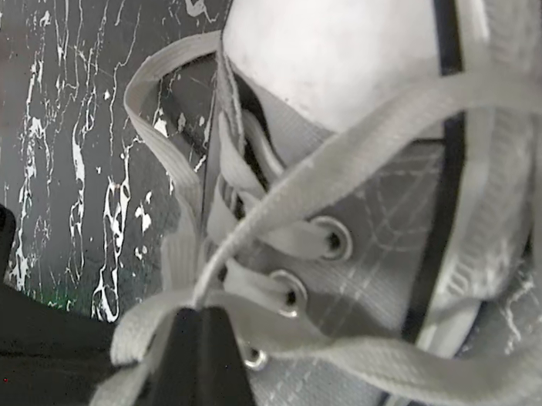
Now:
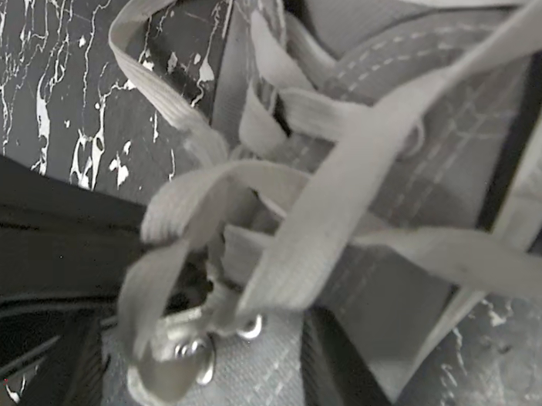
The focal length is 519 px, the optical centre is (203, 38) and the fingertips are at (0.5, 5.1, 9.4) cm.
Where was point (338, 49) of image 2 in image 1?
[285, 159]
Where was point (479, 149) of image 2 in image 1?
[401, 259]
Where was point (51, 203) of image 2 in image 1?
[38, 332]
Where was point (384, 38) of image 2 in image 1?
[314, 159]
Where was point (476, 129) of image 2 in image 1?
[394, 243]
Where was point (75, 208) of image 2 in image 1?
[58, 334]
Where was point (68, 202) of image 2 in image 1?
[52, 329]
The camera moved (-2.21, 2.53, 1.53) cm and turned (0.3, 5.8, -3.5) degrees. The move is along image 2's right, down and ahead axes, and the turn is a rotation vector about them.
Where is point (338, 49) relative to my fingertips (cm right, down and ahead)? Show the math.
Same point in image 1: (285, 159)
Lens distortion: small
With the camera's turn undone = (285, 159) rotated by (-0.3, -5.8, 3.5) degrees = (224, 164)
Disparity in y = 164 - 49 = 115 px
Pixels from centre = 164 - 38 = 126 px
Depth = (focal length × move down - pixels from centre × move ahead) / disparity = (519 × 2.53 - 126 × 1.53) / 115 = (1313.07 - 192.78) / 115 = 1120.29 / 115 = 9.7 cm
Right of the camera = (x - centre x) × depth / focal length = (338 - 203) × 9.7 / 519 = 2.5 cm
Down from the camera = (y - centre y) × depth / focal length = (49 - 38) × 9.7 / 519 = 0.2 cm
From the fingertips = (right, down, depth) - fingertips = (2.5, 0.2, 9.7) - (0.5, 5.1, 9.4) = (2.0, -4.9, 0.3) cm
Between the fingers? no
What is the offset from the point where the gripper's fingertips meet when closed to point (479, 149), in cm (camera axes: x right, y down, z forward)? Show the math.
Same point in image 1: (401, 259)
Lens distortion: small
With the camera's turn undone = (401, 259) rotated by (-0.3, -5.8, 3.5) degrees = (330, 265)
Disparity in x = 330 - 479 = -149 px
Pixels from centre = 330 - 203 = 127 px
Depth = (focal length × move right - pixels from centre × move ahead) / disparity = (519 × (-2.21) - 127 × 1.53) / (-149) = (-1146.99 - 194.31) / (-149) = -1341.3 / (-149) = 9.0 cm
Right of the camera = (x - centre x) × depth / focal length = (479 - 203) × 9.0 / 519 = 4.8 cm
Down from the camera = (y - centre y) × depth / focal length = (149 - 38) × 9.0 / 519 = 1.9 cm
From the fingertips = (right, down, depth) - fingertips = (4.8, 1.9, 9.0) - (0.5, 5.1, 9.4) = (4.3, -3.2, -0.4) cm
Between the fingers? no
